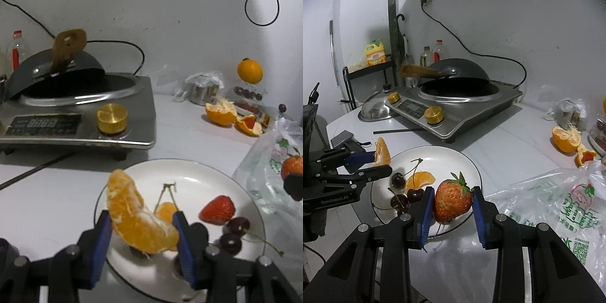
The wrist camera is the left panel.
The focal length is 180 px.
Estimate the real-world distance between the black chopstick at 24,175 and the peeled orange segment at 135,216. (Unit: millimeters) 223 mm
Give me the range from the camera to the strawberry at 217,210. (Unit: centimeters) 18.1 cm
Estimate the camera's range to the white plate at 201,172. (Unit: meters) 0.236 m
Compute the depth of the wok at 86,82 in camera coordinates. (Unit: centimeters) 33.6 cm
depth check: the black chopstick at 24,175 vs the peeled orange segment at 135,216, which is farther the black chopstick
